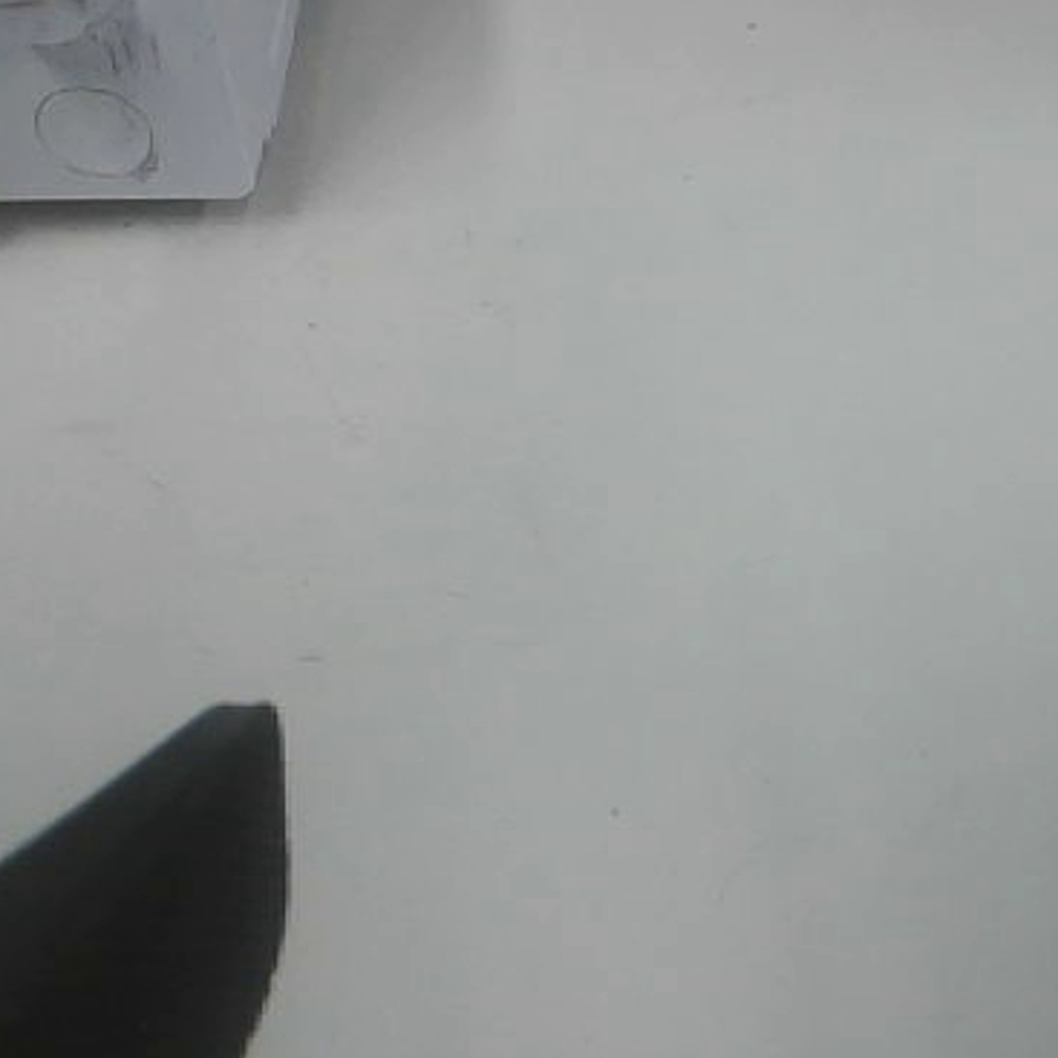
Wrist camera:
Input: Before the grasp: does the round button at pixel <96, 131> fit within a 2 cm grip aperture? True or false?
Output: False.
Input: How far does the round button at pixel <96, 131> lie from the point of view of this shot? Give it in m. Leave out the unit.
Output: 0.48
